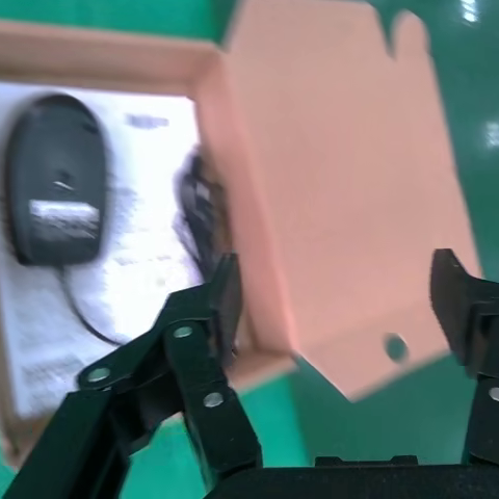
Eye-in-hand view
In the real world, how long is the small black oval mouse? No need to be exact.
A ruler laid along the small black oval mouse would read about 4 inches.

